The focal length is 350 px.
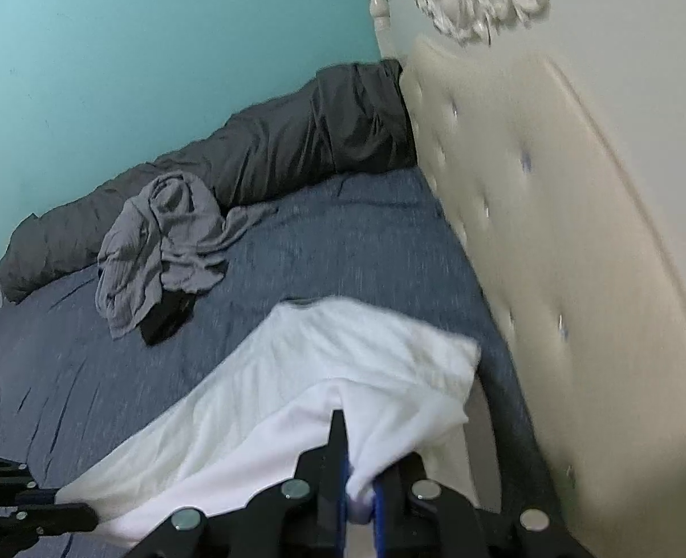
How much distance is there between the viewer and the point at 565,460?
230 mm

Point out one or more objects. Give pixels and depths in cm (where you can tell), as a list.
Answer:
- crumpled grey garment [165,237]: 82.5 cm
- white garment [312,375]
- dark grey duvet [266,145]: 84.8 cm

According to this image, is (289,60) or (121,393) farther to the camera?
(289,60)

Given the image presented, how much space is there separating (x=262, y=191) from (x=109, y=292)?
1.518ft

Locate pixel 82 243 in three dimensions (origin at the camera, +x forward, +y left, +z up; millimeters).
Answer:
(990, 908, 165)

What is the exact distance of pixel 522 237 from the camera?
11.40 inches

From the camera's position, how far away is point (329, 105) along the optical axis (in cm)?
76.3

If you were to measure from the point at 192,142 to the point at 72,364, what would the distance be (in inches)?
30.63

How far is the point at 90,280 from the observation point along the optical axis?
0.941 metres

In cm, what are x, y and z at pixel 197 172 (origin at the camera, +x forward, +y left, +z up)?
(91.0, 40.7, 31.3)

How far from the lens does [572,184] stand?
0.624 feet

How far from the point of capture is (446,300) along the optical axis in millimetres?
478

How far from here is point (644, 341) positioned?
13.3 centimetres

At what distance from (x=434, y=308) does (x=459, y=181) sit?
0.186 m

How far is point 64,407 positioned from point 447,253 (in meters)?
0.854

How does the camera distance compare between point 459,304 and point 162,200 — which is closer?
point 459,304

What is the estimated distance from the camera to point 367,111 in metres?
0.735

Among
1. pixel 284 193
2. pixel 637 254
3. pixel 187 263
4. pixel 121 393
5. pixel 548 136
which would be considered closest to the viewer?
pixel 637 254
